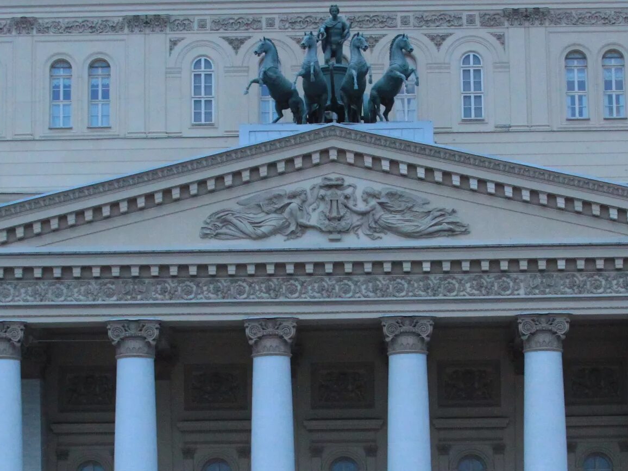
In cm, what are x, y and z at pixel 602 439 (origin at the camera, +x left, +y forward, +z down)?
(-695, 4736, 491)

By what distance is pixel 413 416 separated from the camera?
4186 cm

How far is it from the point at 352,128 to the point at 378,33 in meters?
8.60

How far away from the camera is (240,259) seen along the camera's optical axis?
4248 centimetres

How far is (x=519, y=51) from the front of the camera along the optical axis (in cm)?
5097

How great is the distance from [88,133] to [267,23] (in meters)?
5.38

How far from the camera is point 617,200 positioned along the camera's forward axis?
138ft

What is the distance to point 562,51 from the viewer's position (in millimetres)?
51010

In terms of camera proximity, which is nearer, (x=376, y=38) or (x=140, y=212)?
(x=140, y=212)

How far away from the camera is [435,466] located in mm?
47199

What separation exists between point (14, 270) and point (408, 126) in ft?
32.3

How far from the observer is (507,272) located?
4252 centimetres

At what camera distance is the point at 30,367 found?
4619 centimetres

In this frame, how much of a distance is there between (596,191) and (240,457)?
11.4 meters

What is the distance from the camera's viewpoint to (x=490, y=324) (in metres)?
44.0

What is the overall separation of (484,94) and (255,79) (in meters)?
6.60

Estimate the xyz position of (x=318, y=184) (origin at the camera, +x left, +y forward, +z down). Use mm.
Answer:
(-102, 42898, -1100)

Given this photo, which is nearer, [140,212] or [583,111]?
[140,212]

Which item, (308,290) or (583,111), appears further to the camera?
(583,111)

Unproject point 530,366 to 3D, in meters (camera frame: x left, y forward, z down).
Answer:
(-4.63, 42.19, 2.80)

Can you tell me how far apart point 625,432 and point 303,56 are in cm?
1262
